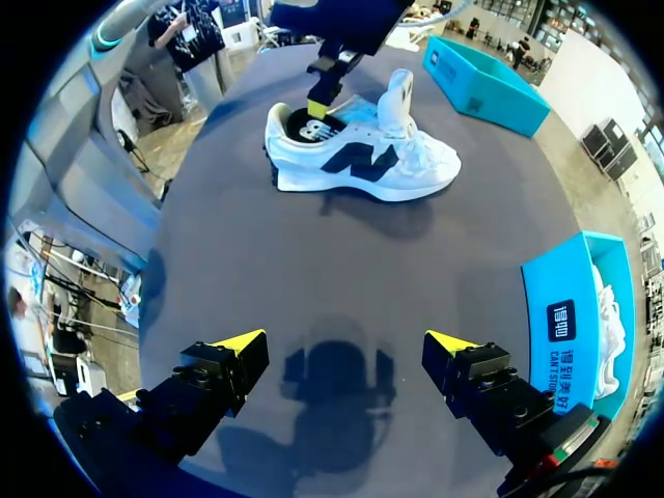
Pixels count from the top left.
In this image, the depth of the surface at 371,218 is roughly 299 millimeters.
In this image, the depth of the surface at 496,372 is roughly 66 millimeters.
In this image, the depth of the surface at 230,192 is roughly 312 millimeters.
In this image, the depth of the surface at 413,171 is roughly 270 millimeters.
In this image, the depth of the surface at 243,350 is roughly 78 millimeters.
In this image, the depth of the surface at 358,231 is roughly 292 millimeters.
